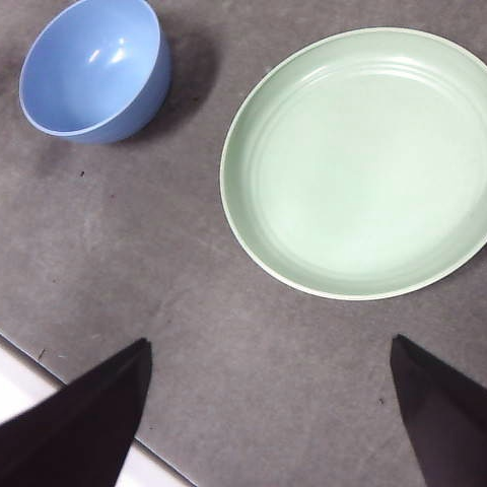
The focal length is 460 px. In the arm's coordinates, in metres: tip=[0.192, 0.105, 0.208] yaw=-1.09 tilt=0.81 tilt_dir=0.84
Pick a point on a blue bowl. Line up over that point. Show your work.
Blue bowl: pixel (93, 68)
Going straight down, the gripper lands at: (372, 394)
Offset right in the picture ≈ -0.232 m
Offset up in the picture ≈ 0.289 m
Picture right, in the arm's axes = (cos(yaw), sin(yaw)) = (cos(-1.09), sin(-1.09)) = (0.462, -0.887)
Picture up, in the arm's axes = (-sin(yaw), cos(yaw)) = (0.887, 0.462)
Move = offset right × picture right + offset up × picture up = -0.232 × (0.462, -0.887) + 0.289 × (0.887, 0.462) = (0.149, 0.339) m
New position = tip + move = (0.192, 0.105) + (0.149, 0.339) = (0.341, 0.444) m
Length of the move = √(0.149² + 0.339²) = 0.370 m
Lined up before moving (within 0.02 m)? 0.370 ≥ 0.02, so no
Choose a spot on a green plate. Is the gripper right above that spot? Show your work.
Green plate: pixel (373, 159)
Going straight down, the gripper lands at: (372, 394)
Offset right in the picture ≈ 0.014 m
Offset up in the picture ≈ 0.159 m
Picture right, in the arm's axes = (cos(yaw), sin(yaw)) = (cos(-1.09), sin(-1.09)) = (0.462, -0.887)
Picture up, in the arm's axes = (-sin(yaw), cos(yaw)) = (0.887, 0.462)
Move = offset right × picture right + offset up × picture up = 0.014 × (0.462, -0.887) + 0.159 × (0.887, 0.462) = (0.148, 0.061) m
New position = tip + move = (0.192, 0.105) + (0.148, 0.061) = (0.340, 0.166) m
Length of the move = √(0.148² + 0.061²) = 0.160 m
Lined up (within 0.02 m)? 0.160 ≥ 0.02, so no
